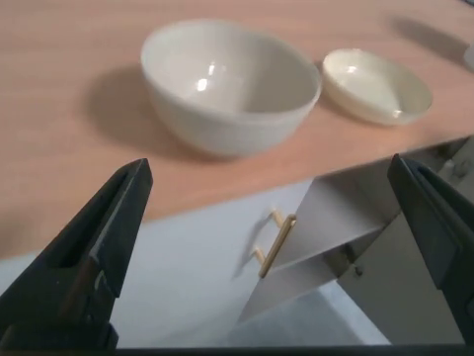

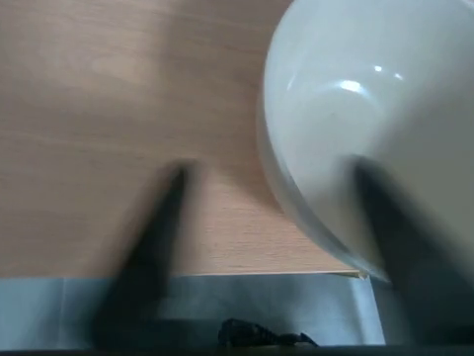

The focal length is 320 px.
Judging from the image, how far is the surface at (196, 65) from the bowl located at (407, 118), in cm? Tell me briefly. Around 12cm.
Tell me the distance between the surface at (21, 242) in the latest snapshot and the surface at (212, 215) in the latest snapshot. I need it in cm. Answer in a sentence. My estimate is 8cm.
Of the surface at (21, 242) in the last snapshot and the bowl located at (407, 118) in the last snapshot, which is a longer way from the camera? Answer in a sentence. The bowl located at (407, 118) in the last snapshot is farther.
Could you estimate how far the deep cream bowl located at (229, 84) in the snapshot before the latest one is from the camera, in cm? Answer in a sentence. It's roughly 32cm from the lens.
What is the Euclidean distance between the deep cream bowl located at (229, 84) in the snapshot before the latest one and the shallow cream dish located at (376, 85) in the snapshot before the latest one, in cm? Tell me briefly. Just about 22cm.
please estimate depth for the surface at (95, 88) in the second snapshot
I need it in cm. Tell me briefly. Approximately 16cm.
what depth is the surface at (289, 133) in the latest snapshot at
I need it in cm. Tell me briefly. Roughly 17cm.
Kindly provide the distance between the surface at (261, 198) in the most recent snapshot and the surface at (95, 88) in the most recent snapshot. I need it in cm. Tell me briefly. Approximately 10cm.
